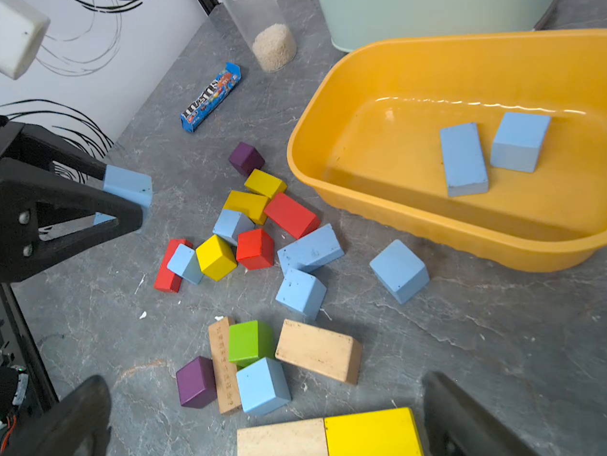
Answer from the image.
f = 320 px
Getting the TCP in line with the light-blue cube @ (x=523, y=128) takes 20 cm right and 3 cm up.
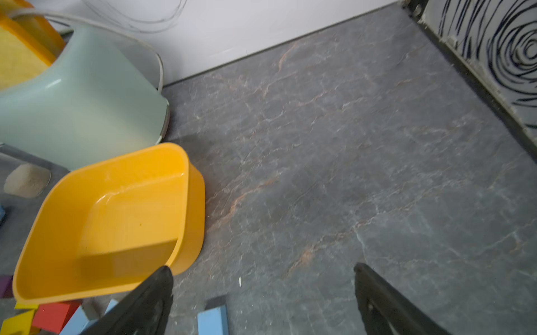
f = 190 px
Getting the TCP in line with the light-blue block @ (x=211, y=319) takes 6 cm left and 14 cm down.
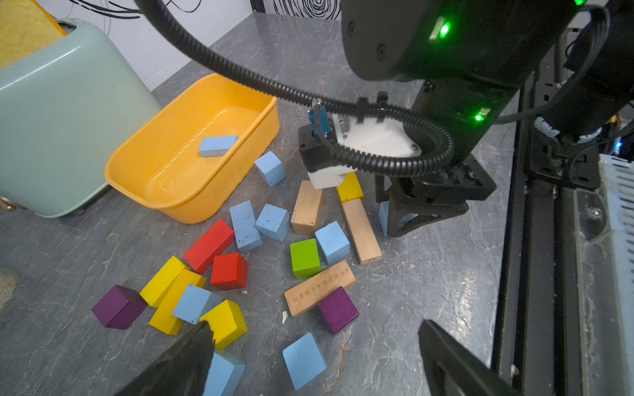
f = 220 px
Getting the TCP in line with the light-blue cube @ (x=302, y=353) takes 1 cm left and 11 cm down.
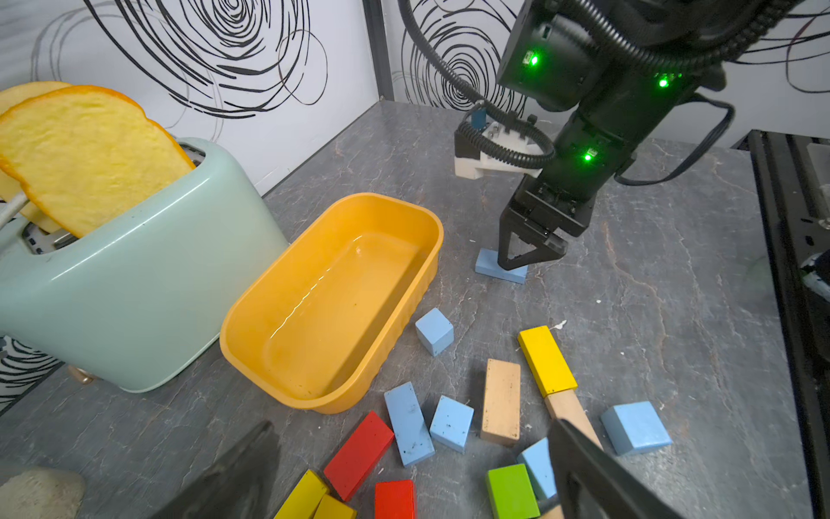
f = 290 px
Getting the TCP in line with the blue brick @ (x=413, y=438) takes 0 cm right and 16 cm down.
